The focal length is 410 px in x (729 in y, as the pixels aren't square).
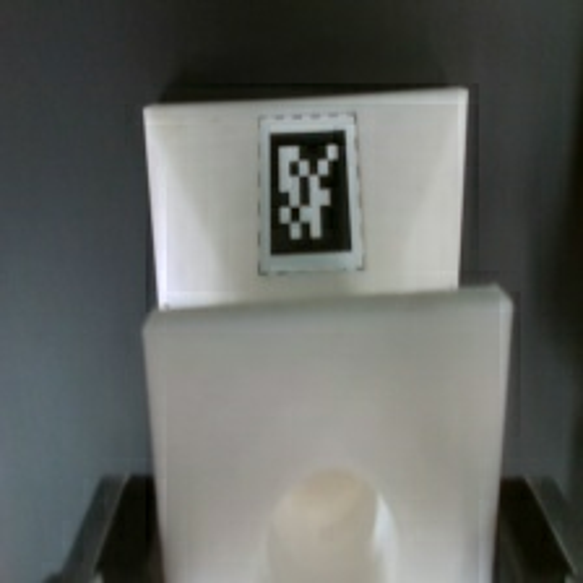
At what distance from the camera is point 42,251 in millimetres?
121

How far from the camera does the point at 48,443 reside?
0.132 meters

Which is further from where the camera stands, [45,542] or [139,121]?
[45,542]

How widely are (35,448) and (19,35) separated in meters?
0.071

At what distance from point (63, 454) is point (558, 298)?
0.529 feet

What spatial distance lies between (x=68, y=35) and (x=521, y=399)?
0.498ft

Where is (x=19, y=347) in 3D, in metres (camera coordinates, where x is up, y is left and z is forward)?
(-0.010, 0.084, 0.126)

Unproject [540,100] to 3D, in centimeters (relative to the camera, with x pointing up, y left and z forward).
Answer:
(3.1, -7.2, 12.2)

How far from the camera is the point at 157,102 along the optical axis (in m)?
0.116

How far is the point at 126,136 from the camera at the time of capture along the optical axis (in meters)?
0.118

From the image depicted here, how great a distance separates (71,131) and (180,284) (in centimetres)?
4.0

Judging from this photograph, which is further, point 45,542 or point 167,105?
point 45,542

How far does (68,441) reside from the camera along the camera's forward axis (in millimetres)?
132

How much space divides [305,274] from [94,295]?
0.065 meters

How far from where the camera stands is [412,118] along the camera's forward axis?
0.111m

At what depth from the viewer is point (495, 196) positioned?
126 mm

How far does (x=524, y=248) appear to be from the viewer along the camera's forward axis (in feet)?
0.423

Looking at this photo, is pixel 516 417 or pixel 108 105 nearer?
pixel 108 105

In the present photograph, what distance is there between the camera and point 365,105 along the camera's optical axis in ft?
0.361

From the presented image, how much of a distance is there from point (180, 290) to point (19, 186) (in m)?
0.051

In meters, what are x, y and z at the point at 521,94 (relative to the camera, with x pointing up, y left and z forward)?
(0.032, -0.067, 0.121)
